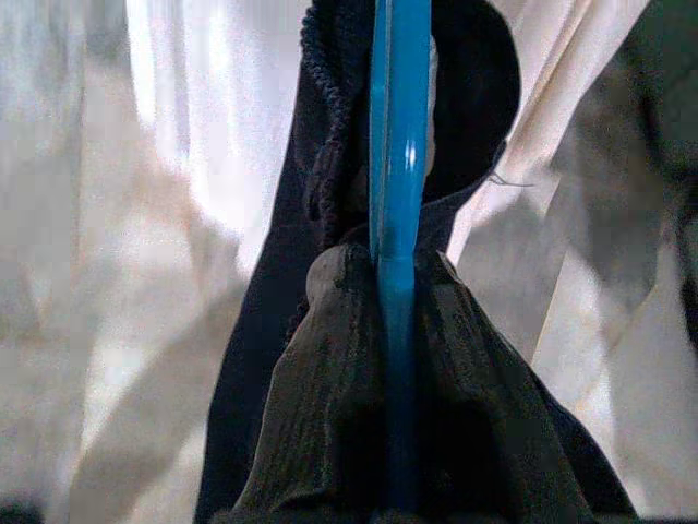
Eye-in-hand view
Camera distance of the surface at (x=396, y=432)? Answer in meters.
The camera is 0.069 meters from the surface at (x=396, y=432).
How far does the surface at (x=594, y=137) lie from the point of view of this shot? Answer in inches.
Close to 37.1 inches.
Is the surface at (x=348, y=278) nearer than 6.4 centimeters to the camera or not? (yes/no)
no
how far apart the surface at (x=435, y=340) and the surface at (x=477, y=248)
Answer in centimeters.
I'd say 79.2 centimeters.
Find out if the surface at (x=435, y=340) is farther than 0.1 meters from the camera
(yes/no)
no
